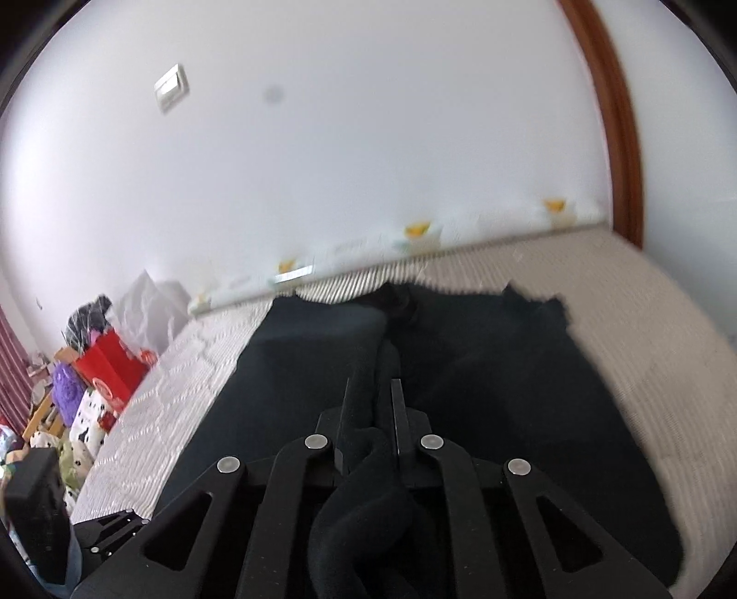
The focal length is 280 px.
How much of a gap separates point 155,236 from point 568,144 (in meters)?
0.899

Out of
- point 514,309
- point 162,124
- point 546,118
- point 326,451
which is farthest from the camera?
point 162,124

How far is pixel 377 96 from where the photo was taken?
355 millimetres

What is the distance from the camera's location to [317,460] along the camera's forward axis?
0.075 m

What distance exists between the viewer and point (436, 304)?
0.308 meters

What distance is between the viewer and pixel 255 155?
16.70 inches

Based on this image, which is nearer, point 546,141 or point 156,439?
point 156,439

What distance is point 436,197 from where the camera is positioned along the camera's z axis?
438 millimetres

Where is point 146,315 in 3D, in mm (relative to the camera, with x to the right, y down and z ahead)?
(-561, 4, 542)

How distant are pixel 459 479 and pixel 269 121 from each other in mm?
536

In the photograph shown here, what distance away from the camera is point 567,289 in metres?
0.285

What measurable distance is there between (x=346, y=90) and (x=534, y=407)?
0.487 meters

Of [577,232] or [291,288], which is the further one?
[291,288]

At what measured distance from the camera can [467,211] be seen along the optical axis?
0.442 metres

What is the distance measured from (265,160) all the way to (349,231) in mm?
205

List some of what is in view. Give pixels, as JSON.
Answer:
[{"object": "red bag", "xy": [108, 369]}, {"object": "bed", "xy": [645, 323]}, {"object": "garment", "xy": [300, 369]}]

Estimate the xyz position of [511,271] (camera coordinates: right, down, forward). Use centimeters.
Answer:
(18.5, -5.7, 34.8)

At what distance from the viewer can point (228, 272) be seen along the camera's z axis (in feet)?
1.858
